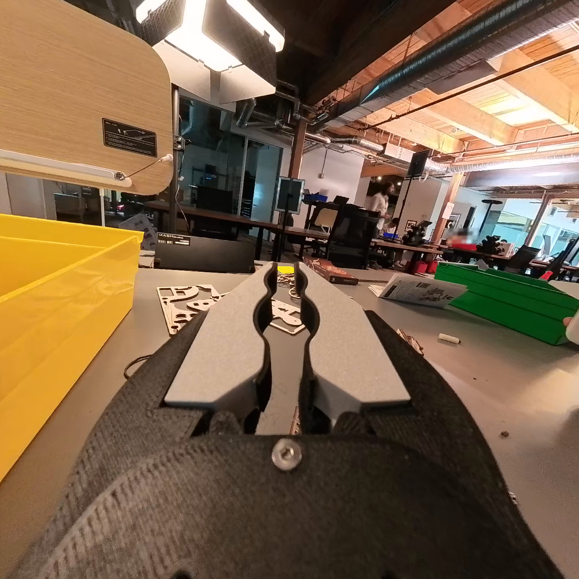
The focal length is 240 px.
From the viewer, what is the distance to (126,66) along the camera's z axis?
369 mm

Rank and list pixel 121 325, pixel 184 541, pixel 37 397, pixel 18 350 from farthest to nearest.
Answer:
pixel 121 325, pixel 37 397, pixel 18 350, pixel 184 541

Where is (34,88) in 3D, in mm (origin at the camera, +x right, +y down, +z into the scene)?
(-330, -260, 314)

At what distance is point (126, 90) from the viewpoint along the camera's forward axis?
0.371m

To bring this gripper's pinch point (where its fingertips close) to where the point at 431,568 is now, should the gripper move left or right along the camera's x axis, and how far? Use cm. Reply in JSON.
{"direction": "right", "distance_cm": 2.2}

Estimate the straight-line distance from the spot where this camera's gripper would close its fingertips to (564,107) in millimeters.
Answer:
6484

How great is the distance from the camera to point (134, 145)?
38.0 cm

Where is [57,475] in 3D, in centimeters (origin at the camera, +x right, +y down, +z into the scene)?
(-12.7, 10.2, 13.3)

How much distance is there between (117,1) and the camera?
3.026 meters

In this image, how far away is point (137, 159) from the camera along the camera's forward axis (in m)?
0.384

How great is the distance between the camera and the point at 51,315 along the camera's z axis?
138mm

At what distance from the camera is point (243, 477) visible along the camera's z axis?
47 mm

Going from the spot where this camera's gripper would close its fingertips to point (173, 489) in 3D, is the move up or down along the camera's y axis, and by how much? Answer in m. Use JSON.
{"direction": "down", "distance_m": 0.052}

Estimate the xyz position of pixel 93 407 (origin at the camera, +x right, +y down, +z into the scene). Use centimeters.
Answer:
(-14.2, 8.6, 17.6)

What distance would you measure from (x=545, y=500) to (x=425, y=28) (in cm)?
429.7

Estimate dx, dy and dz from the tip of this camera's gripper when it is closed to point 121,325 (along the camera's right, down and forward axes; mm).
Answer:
(-198, 57, 134)

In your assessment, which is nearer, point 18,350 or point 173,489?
point 173,489

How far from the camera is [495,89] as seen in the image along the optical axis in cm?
410.2

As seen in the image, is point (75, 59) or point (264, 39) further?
point (264, 39)

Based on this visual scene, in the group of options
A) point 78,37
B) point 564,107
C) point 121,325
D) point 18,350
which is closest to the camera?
point 18,350

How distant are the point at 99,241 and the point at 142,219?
2.206m

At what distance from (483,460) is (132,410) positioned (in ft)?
0.272

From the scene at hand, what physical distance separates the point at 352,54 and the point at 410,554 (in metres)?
4.640

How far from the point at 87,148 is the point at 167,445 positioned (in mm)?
458

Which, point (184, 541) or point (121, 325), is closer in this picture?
point (184, 541)

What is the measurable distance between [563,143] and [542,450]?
279.86 inches

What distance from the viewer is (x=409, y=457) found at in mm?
50
